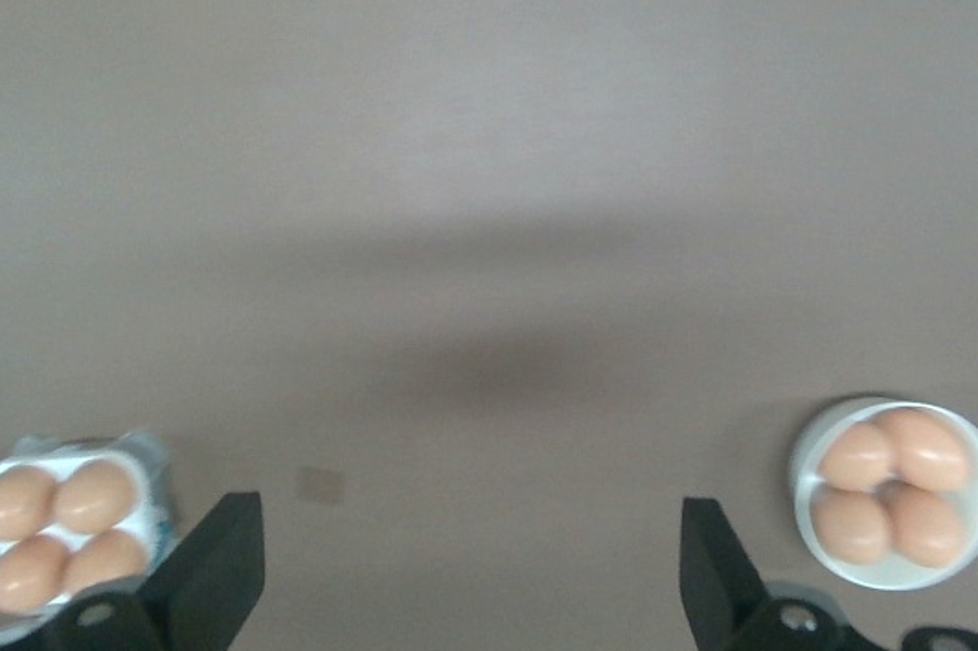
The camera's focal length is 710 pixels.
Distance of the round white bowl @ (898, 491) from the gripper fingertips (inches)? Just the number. 15.2
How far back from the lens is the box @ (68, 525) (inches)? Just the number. 16.7
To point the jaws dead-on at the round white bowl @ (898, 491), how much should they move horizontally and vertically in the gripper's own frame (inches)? right by 9.8, down by 4.8
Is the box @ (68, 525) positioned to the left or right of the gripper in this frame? left
